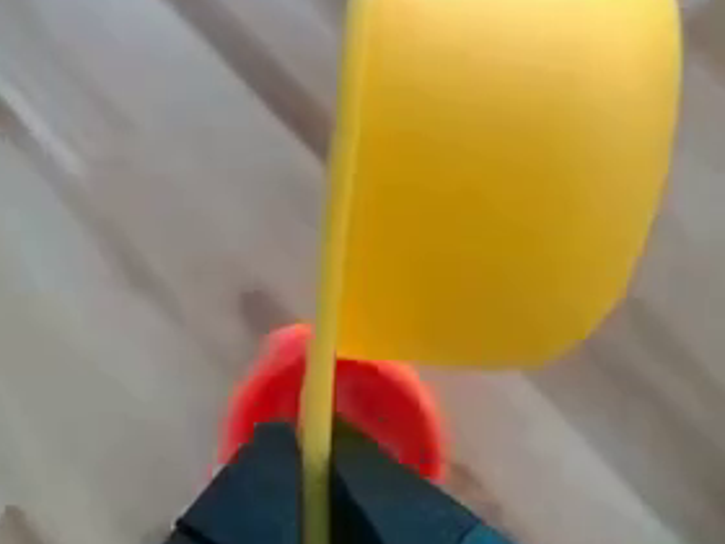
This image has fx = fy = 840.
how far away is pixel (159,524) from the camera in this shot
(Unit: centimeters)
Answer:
37.9
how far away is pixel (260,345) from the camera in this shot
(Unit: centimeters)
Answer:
37.3
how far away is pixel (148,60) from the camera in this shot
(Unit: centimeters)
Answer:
37.6
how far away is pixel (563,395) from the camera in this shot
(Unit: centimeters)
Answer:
36.0
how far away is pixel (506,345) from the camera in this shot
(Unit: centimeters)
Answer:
11.5
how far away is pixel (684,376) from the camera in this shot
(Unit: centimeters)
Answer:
35.5
